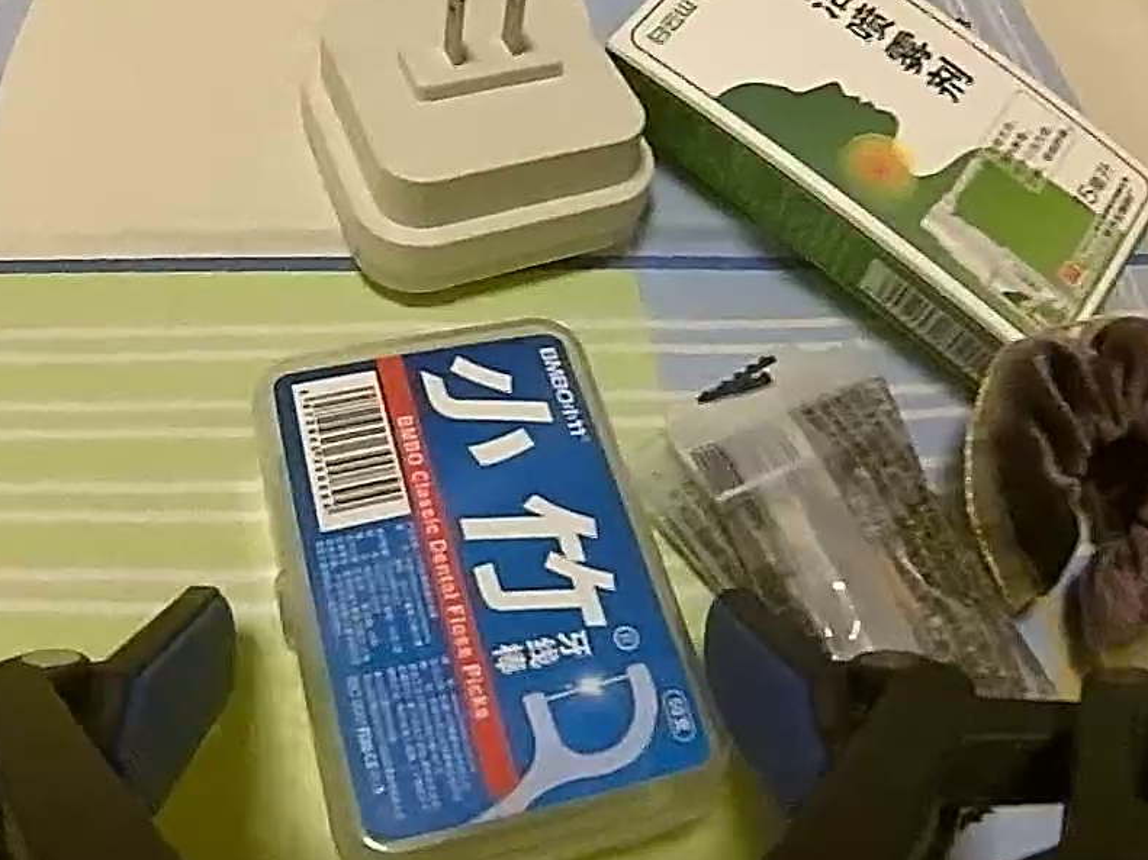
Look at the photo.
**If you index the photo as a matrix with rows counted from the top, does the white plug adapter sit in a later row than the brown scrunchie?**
No

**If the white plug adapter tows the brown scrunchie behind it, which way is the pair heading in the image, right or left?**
Left

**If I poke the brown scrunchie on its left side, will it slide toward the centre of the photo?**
No

